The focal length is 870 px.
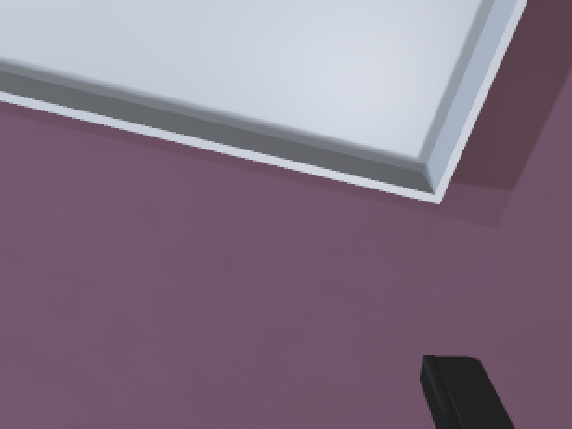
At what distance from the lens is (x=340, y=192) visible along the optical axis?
0.453m

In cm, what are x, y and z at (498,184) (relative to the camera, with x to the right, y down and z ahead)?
(11.0, -1.5, 45.9)

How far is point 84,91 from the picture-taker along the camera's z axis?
412 millimetres

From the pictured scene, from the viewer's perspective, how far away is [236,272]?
471 mm

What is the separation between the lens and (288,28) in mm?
407

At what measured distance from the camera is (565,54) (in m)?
0.429

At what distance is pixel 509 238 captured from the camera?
475 millimetres

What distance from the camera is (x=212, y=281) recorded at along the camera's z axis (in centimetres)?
47.3

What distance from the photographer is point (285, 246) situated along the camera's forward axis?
1.529ft

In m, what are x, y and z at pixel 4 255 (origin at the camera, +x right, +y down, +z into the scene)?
(-0.149, 0.022, 0.454)

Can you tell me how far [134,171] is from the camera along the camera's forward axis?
438 millimetres
